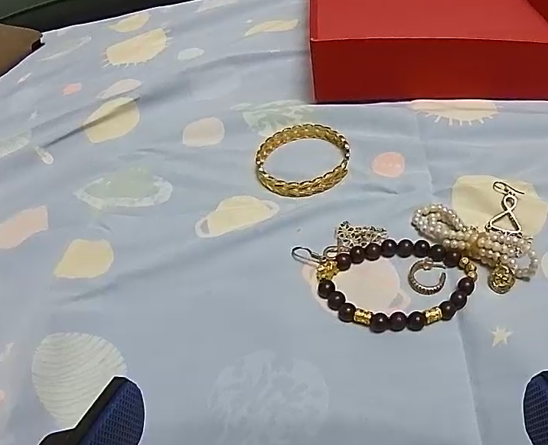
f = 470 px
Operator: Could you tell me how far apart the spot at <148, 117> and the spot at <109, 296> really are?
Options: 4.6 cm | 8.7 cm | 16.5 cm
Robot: 16.5 cm
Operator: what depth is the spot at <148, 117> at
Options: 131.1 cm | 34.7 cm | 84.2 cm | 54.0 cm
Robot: 34.7 cm
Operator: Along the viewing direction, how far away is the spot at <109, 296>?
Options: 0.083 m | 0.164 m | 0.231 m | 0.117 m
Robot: 0.231 m
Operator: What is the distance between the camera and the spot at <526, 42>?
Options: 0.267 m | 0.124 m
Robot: 0.267 m
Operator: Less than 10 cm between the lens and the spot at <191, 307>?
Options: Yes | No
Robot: No
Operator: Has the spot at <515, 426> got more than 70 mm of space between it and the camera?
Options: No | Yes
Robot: Yes
